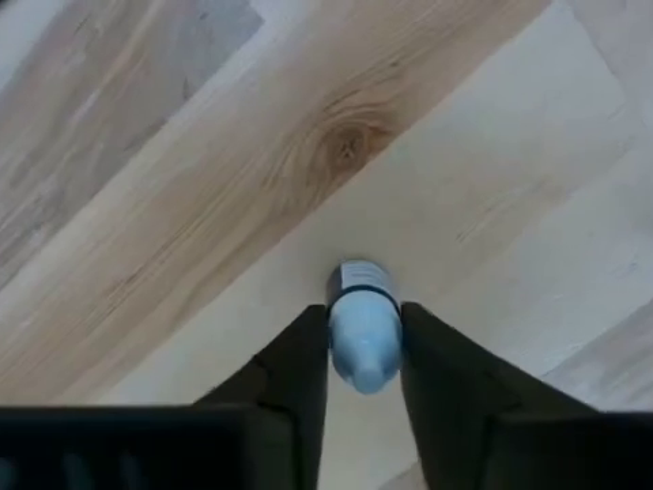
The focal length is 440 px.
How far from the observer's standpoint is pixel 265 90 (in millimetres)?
115

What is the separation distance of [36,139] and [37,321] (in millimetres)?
56

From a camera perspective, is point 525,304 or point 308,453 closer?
point 308,453

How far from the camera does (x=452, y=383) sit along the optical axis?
0.230ft

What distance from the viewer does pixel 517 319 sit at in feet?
0.443

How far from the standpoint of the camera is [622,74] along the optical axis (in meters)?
0.114

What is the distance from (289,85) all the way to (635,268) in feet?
0.375

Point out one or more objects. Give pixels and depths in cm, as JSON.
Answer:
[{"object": "small white-capped bottle", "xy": [362, 327], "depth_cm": 9.6}]

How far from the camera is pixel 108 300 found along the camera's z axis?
0.436 feet

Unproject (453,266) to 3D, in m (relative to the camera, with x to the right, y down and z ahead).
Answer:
(0.038, 0.006, 0.130)

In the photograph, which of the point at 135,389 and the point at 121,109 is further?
the point at 135,389

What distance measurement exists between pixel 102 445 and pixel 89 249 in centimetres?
10.7

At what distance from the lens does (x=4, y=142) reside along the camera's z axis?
0.119 meters

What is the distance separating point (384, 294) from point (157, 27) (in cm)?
8.8

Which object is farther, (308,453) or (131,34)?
(131,34)

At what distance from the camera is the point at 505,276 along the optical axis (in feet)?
0.430

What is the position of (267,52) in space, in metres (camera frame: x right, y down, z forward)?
(-0.015, -0.049, 0.113)

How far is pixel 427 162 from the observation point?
0.121 meters
